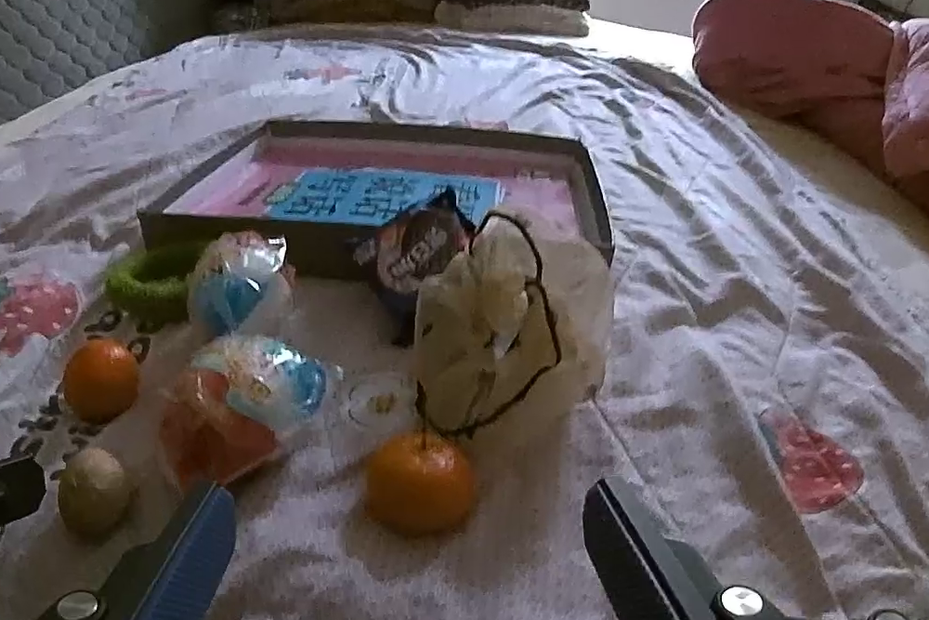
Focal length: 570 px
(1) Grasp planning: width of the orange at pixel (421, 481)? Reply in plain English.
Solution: I'd estimate 1.5 inches.
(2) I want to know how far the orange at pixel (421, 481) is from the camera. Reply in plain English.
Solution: Maybe 7.7 inches.
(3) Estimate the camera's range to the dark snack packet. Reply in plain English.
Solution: 11.3 inches or so.
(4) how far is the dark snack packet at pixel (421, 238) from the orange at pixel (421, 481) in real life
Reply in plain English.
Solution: It comes to 5.4 inches.
